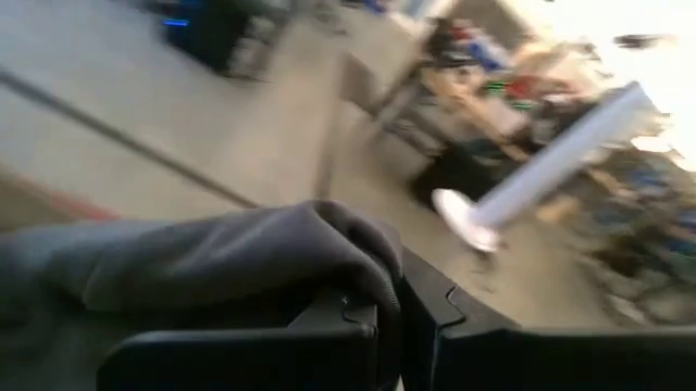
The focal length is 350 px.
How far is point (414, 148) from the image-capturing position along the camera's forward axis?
11.568 ft

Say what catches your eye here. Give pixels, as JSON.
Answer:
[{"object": "grey cloth", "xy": [219, 266]}]

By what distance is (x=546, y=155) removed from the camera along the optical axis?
4.757ft

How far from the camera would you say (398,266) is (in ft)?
0.284

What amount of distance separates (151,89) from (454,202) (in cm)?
183.7

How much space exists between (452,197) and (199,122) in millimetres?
1552

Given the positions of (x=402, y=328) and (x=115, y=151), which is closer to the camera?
(x=402, y=328)

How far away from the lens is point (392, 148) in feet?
11.508

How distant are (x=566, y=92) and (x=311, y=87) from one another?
7.550ft

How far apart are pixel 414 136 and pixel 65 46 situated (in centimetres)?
266.7

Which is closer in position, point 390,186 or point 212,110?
point 212,110

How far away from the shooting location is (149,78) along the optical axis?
2.086 metres

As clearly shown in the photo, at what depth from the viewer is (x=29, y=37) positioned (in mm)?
1736

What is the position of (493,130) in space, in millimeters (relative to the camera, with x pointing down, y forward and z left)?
(-553, 2975, -1140)

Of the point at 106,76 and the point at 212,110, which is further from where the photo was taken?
the point at 212,110

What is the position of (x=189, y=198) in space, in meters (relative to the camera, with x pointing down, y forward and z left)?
(0.010, 1.723, 0.828)

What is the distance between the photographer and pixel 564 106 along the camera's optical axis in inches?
121.21

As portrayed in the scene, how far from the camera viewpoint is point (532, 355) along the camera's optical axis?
1.42 inches
